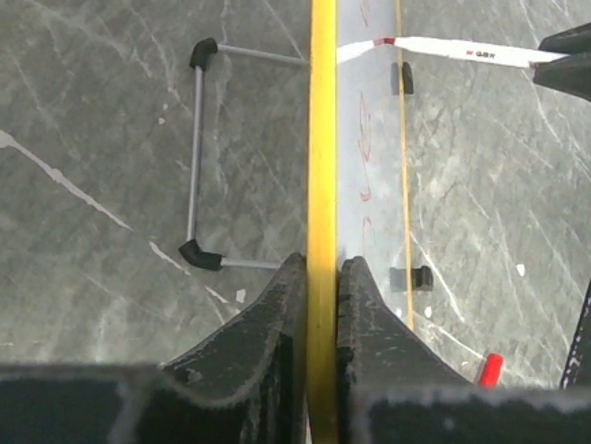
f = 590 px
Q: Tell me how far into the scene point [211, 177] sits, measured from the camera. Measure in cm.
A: 38.7 centimetres.
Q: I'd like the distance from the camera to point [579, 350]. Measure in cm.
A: 47.7 centimetres.
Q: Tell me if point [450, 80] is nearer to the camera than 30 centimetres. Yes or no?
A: No.
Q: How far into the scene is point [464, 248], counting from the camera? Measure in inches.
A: 18.1 inches.
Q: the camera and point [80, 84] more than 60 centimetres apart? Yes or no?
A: No.
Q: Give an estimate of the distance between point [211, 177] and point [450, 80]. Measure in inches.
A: 9.7 inches.
